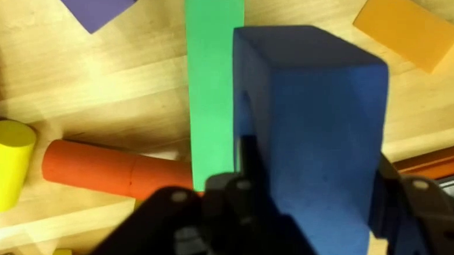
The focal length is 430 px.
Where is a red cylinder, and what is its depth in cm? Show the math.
Pixel: (113, 167)
Edge pixels: (113, 194), (120, 150)
Size in pixels = sqrt((120 - 113)^2 + (194 - 150)^2) = 45 px
Real size ≈ 3.7 cm
Depth = focal length * real size / size in pixels = 430 * 3.7 / 45 = 35.4 cm
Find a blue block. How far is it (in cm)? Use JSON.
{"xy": [325, 130], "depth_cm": 13.2}
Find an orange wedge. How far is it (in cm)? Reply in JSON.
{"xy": [406, 28], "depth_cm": 32.4}
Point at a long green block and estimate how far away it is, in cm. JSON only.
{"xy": [213, 78], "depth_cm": 28.5}
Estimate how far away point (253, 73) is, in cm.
15.4
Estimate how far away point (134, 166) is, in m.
0.357
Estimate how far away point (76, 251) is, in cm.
45.3
